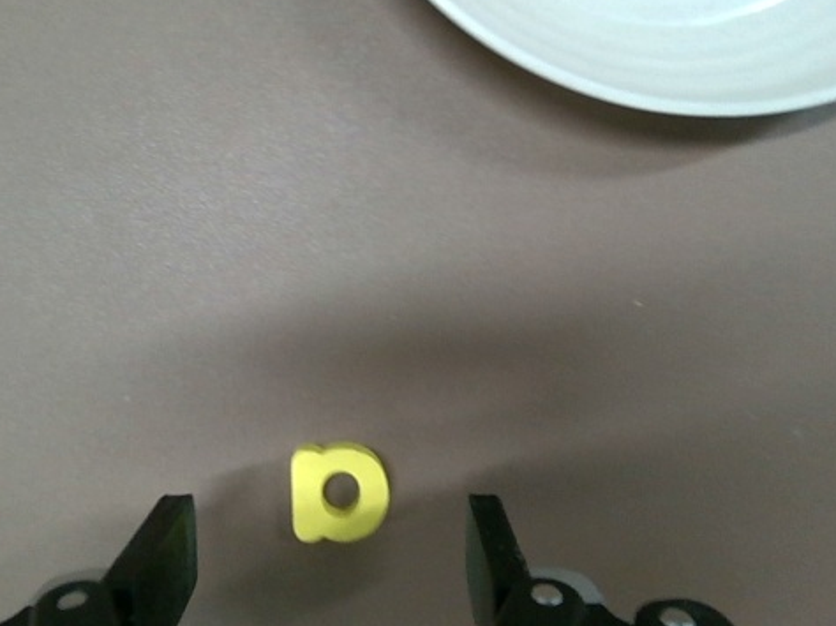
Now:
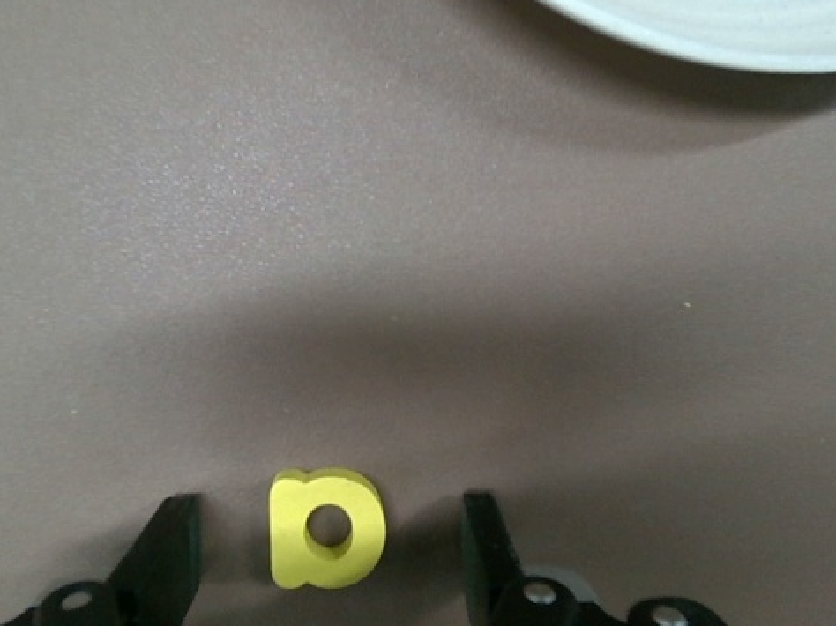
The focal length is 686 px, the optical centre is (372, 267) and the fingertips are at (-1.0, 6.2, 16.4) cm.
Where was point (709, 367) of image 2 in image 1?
[677, 359]
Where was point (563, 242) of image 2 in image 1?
[533, 252]
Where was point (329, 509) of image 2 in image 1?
[341, 476]
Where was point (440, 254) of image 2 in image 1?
[431, 264]
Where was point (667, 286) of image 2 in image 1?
[627, 289]
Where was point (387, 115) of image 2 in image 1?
[385, 148]
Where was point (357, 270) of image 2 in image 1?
[361, 278]
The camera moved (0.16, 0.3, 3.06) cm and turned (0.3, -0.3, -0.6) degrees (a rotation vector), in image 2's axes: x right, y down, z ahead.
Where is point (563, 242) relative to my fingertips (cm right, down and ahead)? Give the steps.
In image 1: (533, 252)
Lens distortion: small
Without the rotation = (533, 252) rotated by (-0.3, 0.3, 0.6) degrees = (537, 257)
Disparity in x = 537 - 563 = -26 px
Pixels from centre = 537 - 372 = 165 px
Depth = (focal length · move right - pixels from centre · move ahead) / disparity = (686 · 0.16 - 165 · 3.06) / (-26) = (109.76 - 504.9) / (-26) = -395.14 / (-26) = 15.2 cm
Right of the camera = (x - centre x) · depth / focal length = (563 - 372) · 15.2 / 686 = 4.2 cm
Down from the camera = (y - centre y) · depth / focal length = (242 - 267) · 15.2 / 686 = -0.6 cm
From the fingertips = (right, down, depth) - fingertips = (4.2, -0.6, 15.2) - (-1.0, 6.2, 16.4) = (5.2, -6.8, -1.2) cm
Between the fingers? no
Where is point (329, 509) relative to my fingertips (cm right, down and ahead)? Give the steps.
In image 1: (341, 476)
Lens distortion: small
Without the rotation = (341, 476) rotated by (-0.3, 0.3, 0.6) degrees = (342, 480)
Disparity in y = 480 - 509 = -29 px
Pixels from centre = 480 - 267 = 213 px
Depth = (focal length · move down - pixels from centre · move ahead) / disparity = (686 · 0.3 - 213 · 3.06) / (-29) = (205.8 - 651.78) / (-29) = -445.98 / (-29) = 15.4 cm
Right of the camera = (x - centre x) · depth / focal length = (329 - 372) · 15.4 / 686 = -1.0 cm
Down from the camera = (y - centre y) · depth / focal length = (509 - 267) · 15.4 / 686 = 5.4 cm
From the fingertips = (right, down, depth) - fingertips = (-1.0, 5.4, 15.4) - (-1.0, 6.2, 16.4) = (0.0, -0.8, -1.0) cm
Between the fingers? yes
